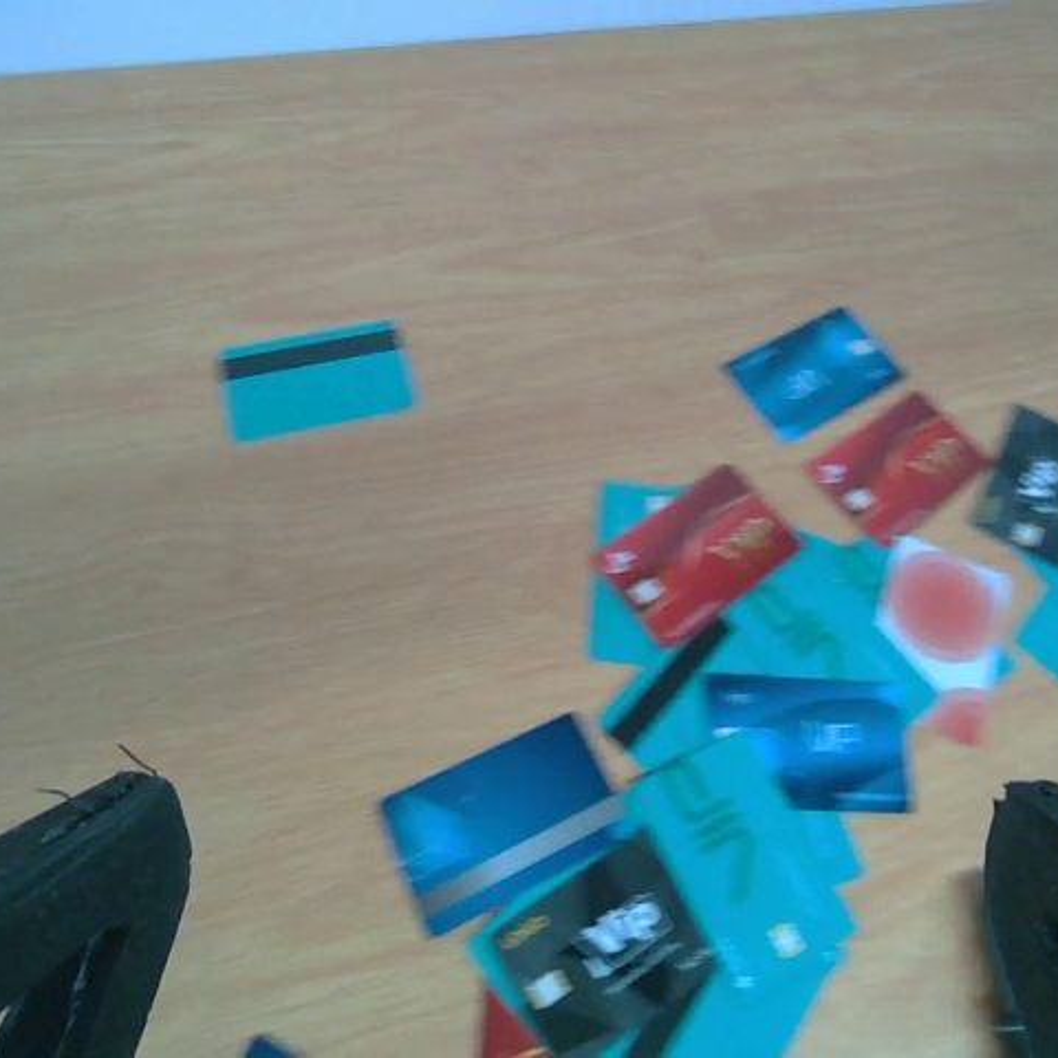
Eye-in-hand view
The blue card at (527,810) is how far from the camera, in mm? That's 331mm.
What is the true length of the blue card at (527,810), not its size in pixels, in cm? It's 8.3cm long.
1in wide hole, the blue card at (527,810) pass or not no
